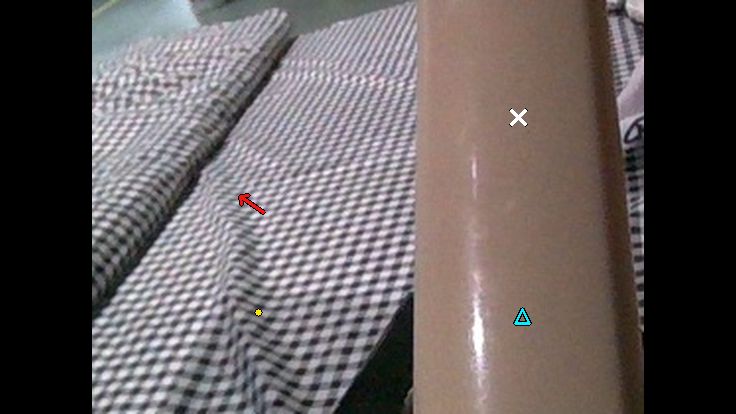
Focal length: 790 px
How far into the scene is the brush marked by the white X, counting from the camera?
8.4 cm

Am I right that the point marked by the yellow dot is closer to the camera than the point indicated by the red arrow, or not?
yes

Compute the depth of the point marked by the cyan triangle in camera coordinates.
7.6 cm

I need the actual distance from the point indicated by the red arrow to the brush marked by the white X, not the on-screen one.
105.3 cm

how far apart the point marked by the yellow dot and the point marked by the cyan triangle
79.2 cm

